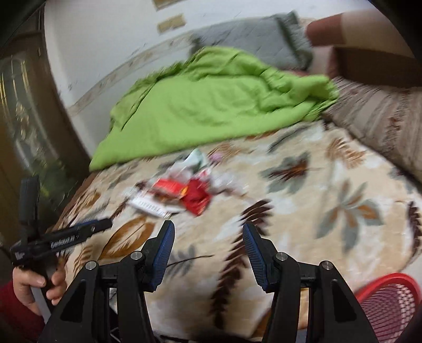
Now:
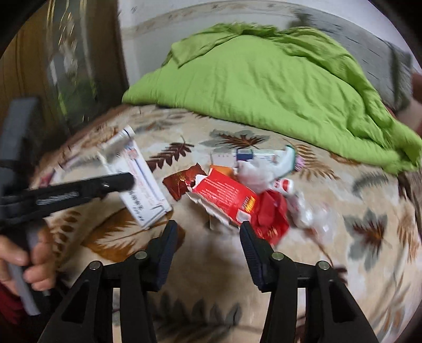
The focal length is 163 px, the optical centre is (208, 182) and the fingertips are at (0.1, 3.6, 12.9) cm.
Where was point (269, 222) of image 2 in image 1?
[195, 196]
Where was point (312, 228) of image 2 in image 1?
[225, 189]
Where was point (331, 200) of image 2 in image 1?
[243, 167]
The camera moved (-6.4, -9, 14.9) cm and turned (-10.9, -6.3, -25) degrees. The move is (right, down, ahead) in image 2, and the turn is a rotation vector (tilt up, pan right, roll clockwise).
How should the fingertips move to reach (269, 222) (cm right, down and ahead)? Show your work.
In image 1: (195, 196)
Lens distortion: small
With the camera's turn undone = (195, 196) rotated by (10.9, 6.3, 25) degrees = (214, 163)
Parallax in y = 163 - 222 = -59 px
Pixels from centre = 163 - 182 = -19 px
Depth = (focal length * move down - pixels from centre * move ahead) / parallax = (163 * (-9) - (-19) * 14.9) / (-59) = (-1467 - (-283.1)) / (-59) = -1183.9 / (-59) = 20.1 cm
Right of the camera ~ 8.2 cm
Down from the camera ~ 5.3 cm
From the fingertips = (right, down, depth) - fingertips = (8.2, 5.3, 20.1) - (0.1, 3.6, 12.9) = (8.1, 1.7, 7.2) cm
Would closing now pinch that exact spot? no
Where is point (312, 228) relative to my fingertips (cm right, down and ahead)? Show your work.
In image 1: (225, 189)
Lens distortion: too large to triangulate
Estimated depth ~ 18.2 cm
Right of the camera ~ 14.2 cm
Down from the camera ~ 6.3 cm
From the fingertips = (right, down, depth) - fingertips = (14.2, 6.3, 18.2) - (0.1, 3.6, 12.9) = (14.1, 2.7, 5.3) cm
Would closing now pinch that exact spot? no
